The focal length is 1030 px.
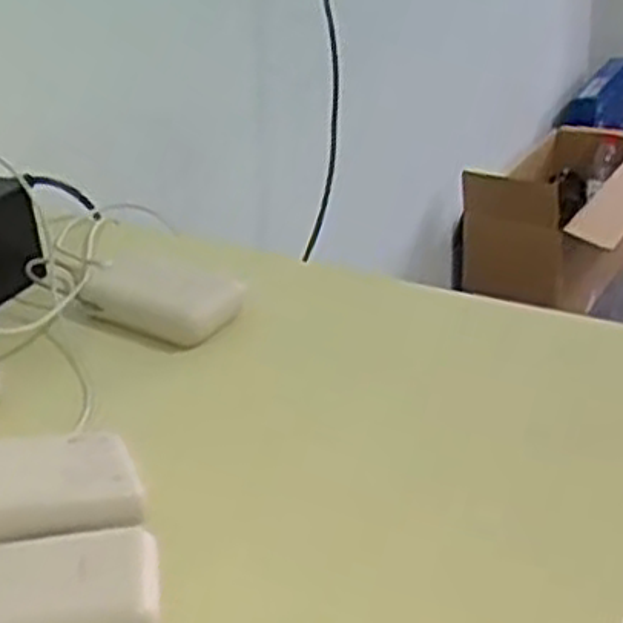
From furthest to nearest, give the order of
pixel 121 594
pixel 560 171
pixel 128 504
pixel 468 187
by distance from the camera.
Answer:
pixel 560 171, pixel 468 187, pixel 128 504, pixel 121 594

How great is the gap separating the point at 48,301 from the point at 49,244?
0.262 ft

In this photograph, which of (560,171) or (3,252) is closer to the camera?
(3,252)

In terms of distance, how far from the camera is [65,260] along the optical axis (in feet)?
2.514

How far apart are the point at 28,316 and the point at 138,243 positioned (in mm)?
109

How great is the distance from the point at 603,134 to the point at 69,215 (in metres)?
1.604

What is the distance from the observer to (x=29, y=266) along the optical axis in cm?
73.6

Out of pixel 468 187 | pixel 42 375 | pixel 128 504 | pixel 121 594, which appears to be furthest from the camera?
pixel 468 187

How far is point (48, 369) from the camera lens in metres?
0.665

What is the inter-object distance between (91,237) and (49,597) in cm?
42.7

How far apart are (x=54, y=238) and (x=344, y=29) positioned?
1.617 meters

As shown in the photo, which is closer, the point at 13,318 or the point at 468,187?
the point at 13,318

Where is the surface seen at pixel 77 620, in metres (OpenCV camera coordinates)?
(-0.099, 0.130, 0.433)

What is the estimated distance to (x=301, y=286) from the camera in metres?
0.697

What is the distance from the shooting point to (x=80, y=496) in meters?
0.490

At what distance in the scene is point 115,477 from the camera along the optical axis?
1.650ft

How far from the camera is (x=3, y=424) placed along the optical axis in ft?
2.020

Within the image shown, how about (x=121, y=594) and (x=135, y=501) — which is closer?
(x=121, y=594)

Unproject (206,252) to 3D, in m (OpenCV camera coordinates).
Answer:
(-0.078, -0.044, 0.752)

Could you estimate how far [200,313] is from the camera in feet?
2.201

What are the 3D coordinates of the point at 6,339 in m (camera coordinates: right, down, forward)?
(-0.194, 0.018, 0.645)

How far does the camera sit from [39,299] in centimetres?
72.4
